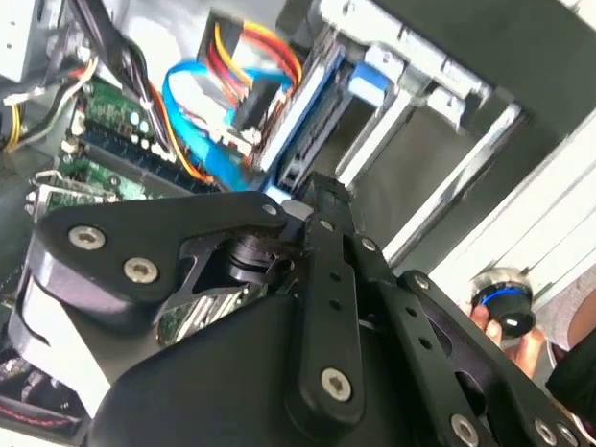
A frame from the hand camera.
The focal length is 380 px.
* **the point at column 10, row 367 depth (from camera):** 0.327 metres
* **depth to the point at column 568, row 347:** 0.622 metres
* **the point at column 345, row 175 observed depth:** 0.195 metres
